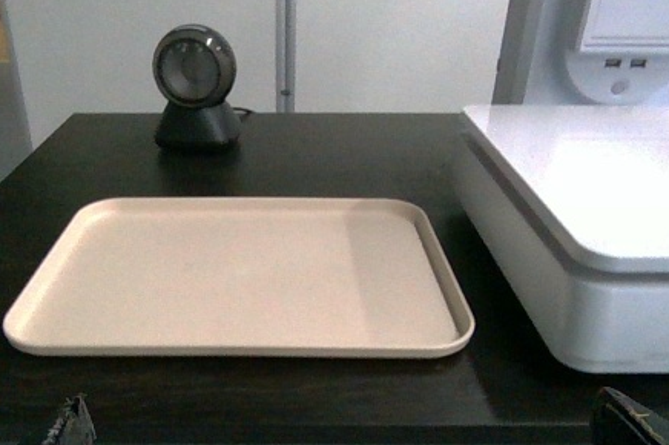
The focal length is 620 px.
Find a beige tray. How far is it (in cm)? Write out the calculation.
Pixel: (238, 280)
Endpoints: (33, 275), (455, 279)
Apparent size = √((455 - 33)² + (279 - 275)²) = 422 px
Physical size ≈ 30.6 cm
Distance from the camera = focal length × physical size / apparent size = 620 × 30.6 / 422 = 45.0 cm
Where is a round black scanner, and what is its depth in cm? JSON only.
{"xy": [195, 83], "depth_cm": 68.6}
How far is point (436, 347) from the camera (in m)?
0.379
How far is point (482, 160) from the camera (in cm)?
48.4
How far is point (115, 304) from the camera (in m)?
0.437
